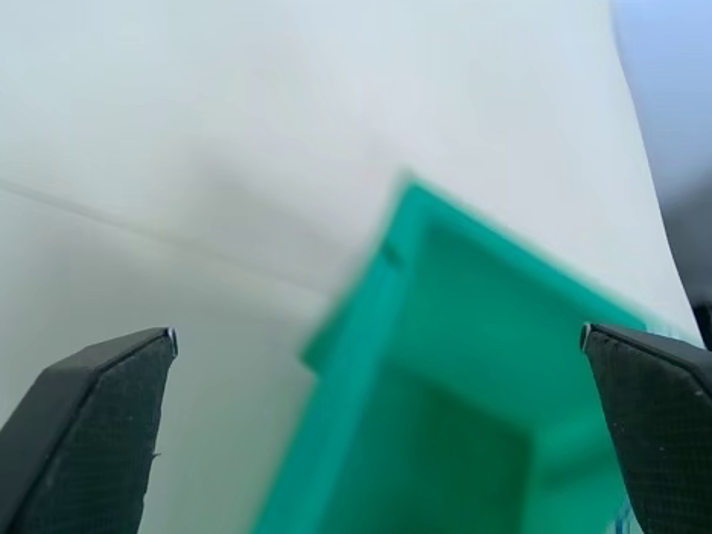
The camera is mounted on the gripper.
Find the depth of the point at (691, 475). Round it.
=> roughly 3 inches
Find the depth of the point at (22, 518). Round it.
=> roughly 2 inches
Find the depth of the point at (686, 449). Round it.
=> roughly 3 inches
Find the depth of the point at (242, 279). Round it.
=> roughly 11 inches
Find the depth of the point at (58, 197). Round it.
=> roughly 11 inches
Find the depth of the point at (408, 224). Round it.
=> roughly 7 inches
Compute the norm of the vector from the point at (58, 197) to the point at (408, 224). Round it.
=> roughly 7 inches
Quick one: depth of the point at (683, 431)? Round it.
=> roughly 3 inches
